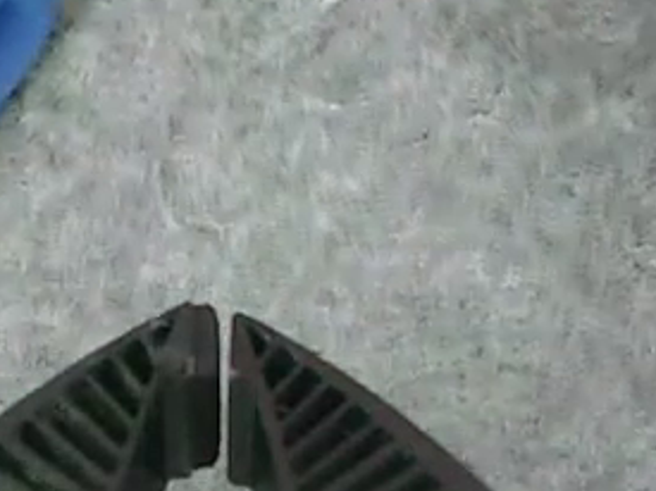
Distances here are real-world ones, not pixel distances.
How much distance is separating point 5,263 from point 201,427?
106 mm

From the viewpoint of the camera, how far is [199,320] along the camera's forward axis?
0.453 ft

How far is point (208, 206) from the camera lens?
0.715 ft

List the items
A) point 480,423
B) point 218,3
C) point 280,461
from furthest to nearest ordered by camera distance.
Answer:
point 480,423, point 218,3, point 280,461

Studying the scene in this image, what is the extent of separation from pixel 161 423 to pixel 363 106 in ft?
0.348

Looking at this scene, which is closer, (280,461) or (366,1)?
(280,461)

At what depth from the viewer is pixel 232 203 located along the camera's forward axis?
8.58 inches

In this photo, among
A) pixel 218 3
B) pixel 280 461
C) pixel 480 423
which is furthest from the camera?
pixel 480 423

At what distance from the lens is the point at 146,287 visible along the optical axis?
0.729 feet

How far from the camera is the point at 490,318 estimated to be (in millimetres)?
226

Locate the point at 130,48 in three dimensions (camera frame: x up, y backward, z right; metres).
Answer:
(0.039, -0.209, -0.039)

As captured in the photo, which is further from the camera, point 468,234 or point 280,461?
point 468,234

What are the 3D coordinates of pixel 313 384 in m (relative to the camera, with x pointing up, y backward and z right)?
(-0.016, -0.124, -0.002)

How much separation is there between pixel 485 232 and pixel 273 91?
0.052 meters

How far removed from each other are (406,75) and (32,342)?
0.095 m

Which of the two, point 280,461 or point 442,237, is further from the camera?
point 442,237

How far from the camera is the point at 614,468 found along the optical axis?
0.777 feet

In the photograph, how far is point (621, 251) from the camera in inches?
8.80

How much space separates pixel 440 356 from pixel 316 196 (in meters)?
0.043

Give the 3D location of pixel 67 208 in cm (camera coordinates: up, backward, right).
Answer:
(0.8, -21.7, -5.3)

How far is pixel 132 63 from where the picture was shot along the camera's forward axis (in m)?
0.210

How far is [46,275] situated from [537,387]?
10.5 cm

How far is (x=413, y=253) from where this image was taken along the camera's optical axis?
22.2 centimetres
